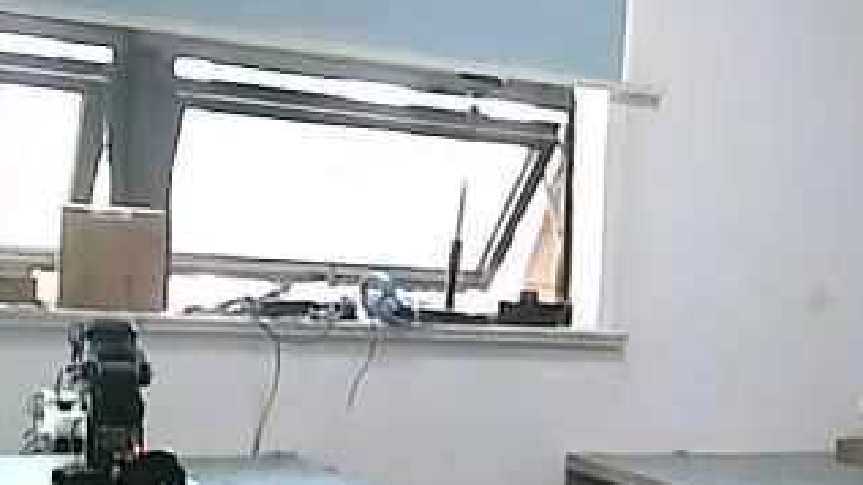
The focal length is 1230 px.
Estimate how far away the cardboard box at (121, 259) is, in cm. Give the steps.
Actual size ≈ 17.5 cm
Edges: (58, 257), (167, 262)
Size in pixels = sqrt((167 - 58)^2 + (262 - 257)^2) = 109 px
Distance from the camera = focal length * actual size / size in pixels = 1230 * 17.5 / 109 = 197.5 cm
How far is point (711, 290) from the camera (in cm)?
273.0
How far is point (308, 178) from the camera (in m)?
2.41
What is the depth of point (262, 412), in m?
2.30
